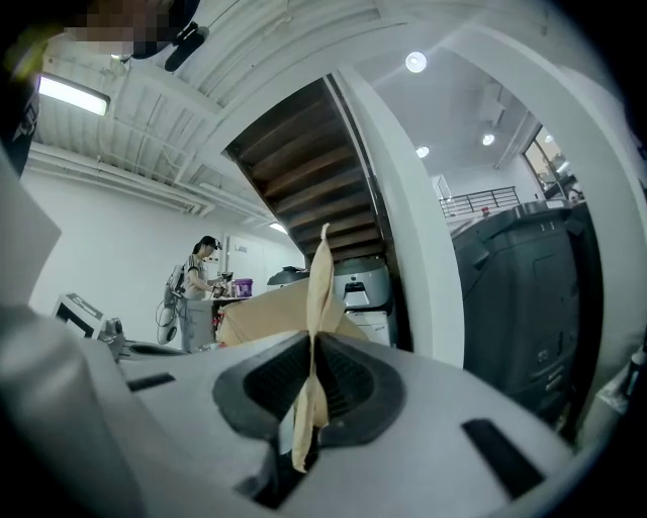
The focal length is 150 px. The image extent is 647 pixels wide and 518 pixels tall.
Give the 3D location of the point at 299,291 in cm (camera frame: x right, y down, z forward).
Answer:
(-6.9, 13.9, 62.4)

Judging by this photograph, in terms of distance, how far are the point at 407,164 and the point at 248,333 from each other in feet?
2.231

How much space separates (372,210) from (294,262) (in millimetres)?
2768

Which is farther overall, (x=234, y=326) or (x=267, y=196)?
(x=267, y=196)

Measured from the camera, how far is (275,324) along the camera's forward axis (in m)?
0.389

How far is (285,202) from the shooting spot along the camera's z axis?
6.202 ft

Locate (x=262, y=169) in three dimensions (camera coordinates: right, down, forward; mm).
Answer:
(-608, -1007, 1530)

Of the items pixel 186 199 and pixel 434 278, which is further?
pixel 186 199

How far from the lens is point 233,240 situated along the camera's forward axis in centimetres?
270.8

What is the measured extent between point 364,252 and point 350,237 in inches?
13.00

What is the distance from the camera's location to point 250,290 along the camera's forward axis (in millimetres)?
1245

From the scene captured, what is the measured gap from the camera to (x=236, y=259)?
8.911 feet

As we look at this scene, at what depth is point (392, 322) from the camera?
43.19 inches

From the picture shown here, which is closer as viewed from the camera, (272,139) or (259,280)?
(272,139)

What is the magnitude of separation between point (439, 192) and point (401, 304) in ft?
18.855

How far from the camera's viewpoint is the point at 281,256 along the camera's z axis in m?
3.724

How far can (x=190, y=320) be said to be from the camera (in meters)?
0.936
